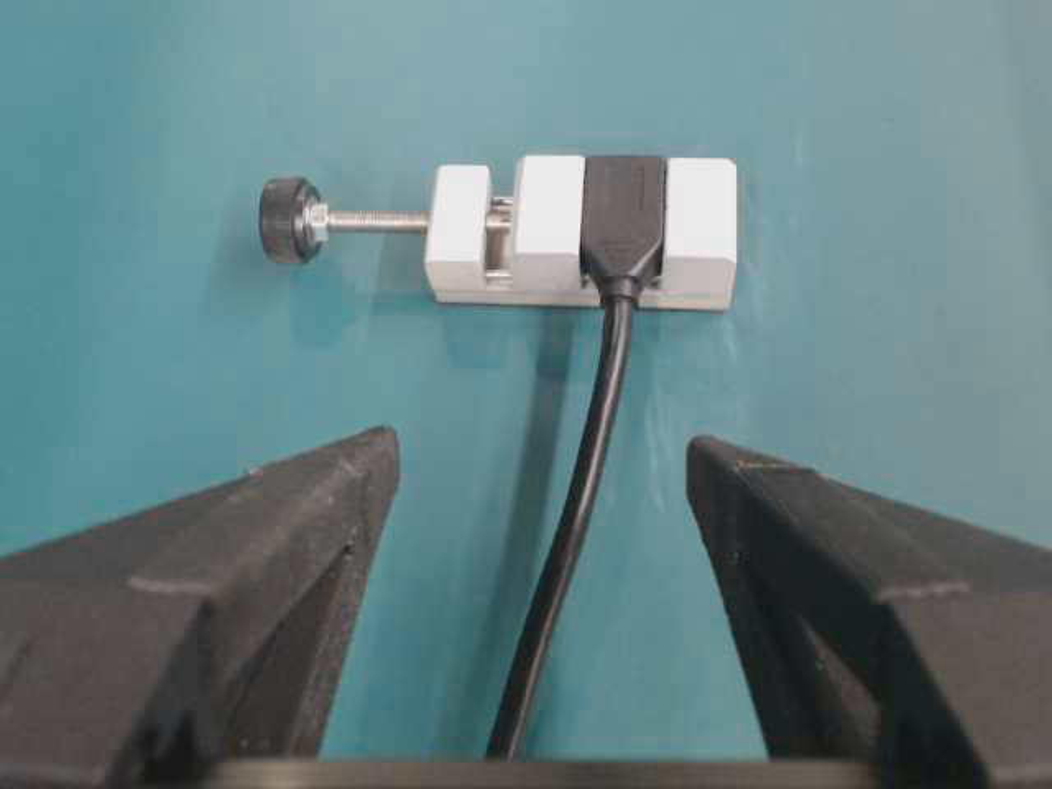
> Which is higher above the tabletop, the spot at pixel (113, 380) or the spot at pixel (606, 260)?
The spot at pixel (606, 260)
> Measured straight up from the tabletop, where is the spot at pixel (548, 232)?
24mm
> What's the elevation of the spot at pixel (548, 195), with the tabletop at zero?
24mm
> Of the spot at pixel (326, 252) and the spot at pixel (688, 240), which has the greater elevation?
The spot at pixel (688, 240)
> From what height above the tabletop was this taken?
202mm
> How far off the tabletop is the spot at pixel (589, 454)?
18mm
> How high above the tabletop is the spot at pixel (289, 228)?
22mm
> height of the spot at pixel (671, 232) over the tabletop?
24mm
